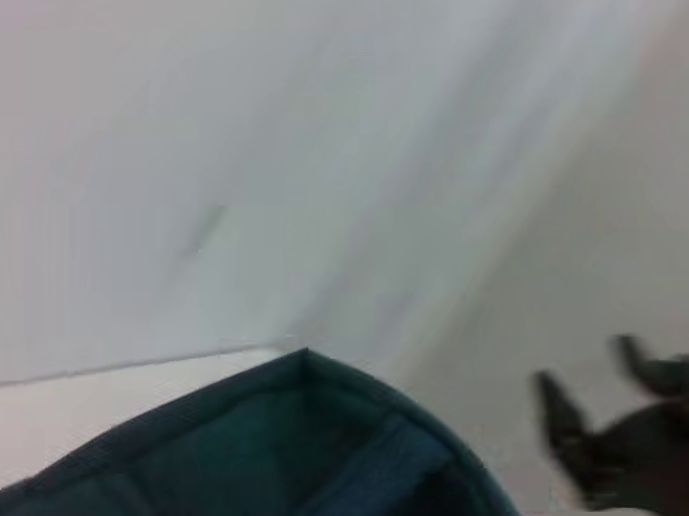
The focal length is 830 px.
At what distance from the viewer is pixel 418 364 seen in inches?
58.51

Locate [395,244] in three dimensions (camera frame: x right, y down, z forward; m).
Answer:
(0.056, -0.015, 0.917)

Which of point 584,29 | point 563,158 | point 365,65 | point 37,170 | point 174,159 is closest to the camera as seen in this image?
point 37,170

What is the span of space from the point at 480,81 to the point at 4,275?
1.652 feet

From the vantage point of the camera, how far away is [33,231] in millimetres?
427

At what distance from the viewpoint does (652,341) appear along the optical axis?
4.826 feet

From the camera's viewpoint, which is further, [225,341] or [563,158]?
[563,158]

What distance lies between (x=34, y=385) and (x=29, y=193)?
0.532 feet

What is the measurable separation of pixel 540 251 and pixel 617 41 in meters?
0.467

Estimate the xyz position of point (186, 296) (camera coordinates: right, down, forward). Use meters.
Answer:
(-0.113, 0.028, 0.604)

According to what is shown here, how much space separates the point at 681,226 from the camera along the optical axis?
4.784 feet

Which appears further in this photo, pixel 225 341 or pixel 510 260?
pixel 510 260

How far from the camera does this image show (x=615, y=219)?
147.6cm

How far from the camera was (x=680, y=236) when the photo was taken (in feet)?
4.786

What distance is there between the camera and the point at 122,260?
508mm

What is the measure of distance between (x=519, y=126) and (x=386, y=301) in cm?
26.9

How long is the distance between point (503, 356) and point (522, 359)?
0.035 metres

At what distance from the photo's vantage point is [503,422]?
1519 millimetres

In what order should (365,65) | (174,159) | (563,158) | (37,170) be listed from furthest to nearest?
(563,158) → (365,65) → (174,159) → (37,170)

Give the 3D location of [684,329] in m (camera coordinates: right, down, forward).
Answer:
(0.598, 0.126, 1.463)

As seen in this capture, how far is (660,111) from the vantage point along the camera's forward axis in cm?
145.3

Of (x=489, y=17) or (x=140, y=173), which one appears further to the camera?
(x=489, y=17)

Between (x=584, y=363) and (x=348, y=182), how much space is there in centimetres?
93.3
